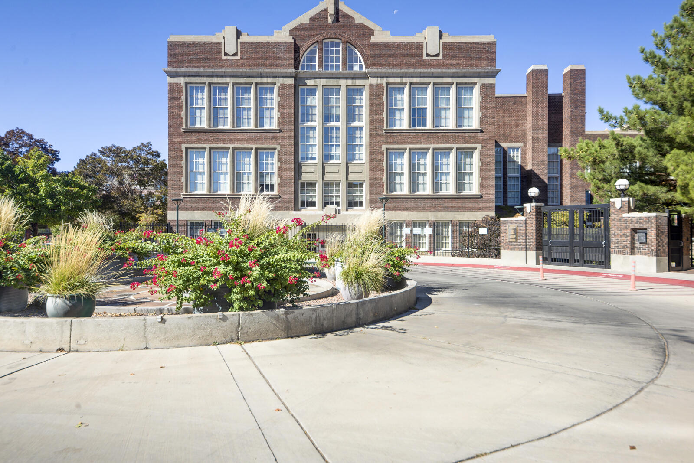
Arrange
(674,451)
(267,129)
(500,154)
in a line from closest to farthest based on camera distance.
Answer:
(674,451), (267,129), (500,154)

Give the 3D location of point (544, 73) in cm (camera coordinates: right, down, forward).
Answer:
(1683, -1350, 3706)

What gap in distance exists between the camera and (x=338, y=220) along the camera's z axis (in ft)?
104

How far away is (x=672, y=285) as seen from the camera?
14.2 m

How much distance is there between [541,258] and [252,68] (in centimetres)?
2428

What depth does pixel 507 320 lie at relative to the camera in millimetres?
8344

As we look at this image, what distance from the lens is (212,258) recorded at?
6.70 m

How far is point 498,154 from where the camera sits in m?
39.1

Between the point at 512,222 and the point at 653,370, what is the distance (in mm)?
19020

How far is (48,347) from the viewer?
5.88 m

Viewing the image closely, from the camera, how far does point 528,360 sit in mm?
5711

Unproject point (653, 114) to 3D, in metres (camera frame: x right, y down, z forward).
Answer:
(13.48, -5.14, 19.14)

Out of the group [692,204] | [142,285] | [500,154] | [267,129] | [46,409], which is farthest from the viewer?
[500,154]

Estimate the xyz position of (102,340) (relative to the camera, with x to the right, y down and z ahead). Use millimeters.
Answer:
(-3328, 1489, 5914)

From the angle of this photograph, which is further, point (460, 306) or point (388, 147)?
point (388, 147)

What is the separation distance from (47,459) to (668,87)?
23.8 metres

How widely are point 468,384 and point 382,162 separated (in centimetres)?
2791

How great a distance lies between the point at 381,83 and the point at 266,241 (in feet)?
88.8

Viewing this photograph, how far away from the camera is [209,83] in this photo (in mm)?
31203

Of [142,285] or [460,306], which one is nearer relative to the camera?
[460,306]

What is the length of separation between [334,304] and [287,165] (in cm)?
2546

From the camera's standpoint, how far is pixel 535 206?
869 inches

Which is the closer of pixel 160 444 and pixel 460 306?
pixel 160 444
